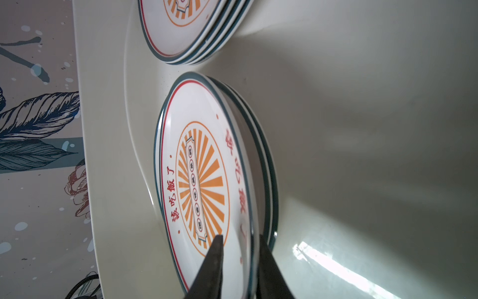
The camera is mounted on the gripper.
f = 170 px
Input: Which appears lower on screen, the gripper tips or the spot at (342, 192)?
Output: the gripper tips
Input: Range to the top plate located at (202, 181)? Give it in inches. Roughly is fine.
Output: 6
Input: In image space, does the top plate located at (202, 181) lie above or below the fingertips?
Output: above
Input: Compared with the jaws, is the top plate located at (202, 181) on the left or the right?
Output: left
